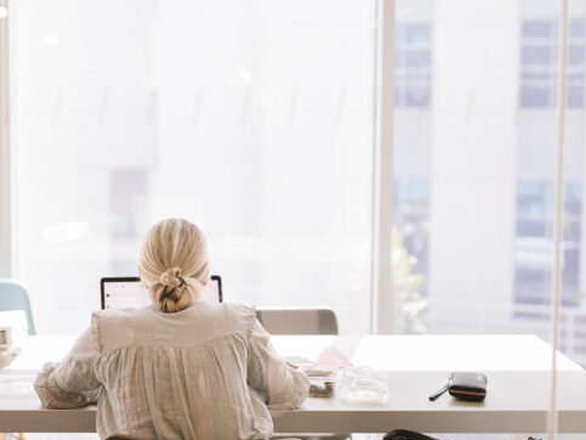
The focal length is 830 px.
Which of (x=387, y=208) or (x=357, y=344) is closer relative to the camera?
(x=357, y=344)

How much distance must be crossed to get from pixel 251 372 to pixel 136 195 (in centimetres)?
170

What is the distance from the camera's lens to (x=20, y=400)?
199 centimetres

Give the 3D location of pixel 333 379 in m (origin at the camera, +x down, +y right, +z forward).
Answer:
(0.41, 0.10, 2.19)

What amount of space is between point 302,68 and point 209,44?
0.40 meters

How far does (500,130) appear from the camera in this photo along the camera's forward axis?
354 centimetres

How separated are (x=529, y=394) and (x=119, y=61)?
6.83 ft

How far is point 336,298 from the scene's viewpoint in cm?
358

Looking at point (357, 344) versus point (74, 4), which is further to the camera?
point (74, 4)

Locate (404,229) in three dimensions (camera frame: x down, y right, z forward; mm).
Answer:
(37, 458, 3574)

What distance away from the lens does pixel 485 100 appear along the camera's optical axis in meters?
3.52

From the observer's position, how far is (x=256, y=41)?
3.45 metres

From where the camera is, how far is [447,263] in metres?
3.59

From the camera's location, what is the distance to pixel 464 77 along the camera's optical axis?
3.52m

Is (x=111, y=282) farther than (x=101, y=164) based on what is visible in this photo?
No

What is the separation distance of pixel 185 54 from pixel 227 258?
2.86 ft

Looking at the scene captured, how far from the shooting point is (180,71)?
3427 mm

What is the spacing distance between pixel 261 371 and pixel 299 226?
1.65 m

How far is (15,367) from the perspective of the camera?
2261 millimetres

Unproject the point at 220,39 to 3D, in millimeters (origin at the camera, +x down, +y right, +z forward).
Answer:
(-746, -303, 3430)

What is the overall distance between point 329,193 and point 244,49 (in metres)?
0.70
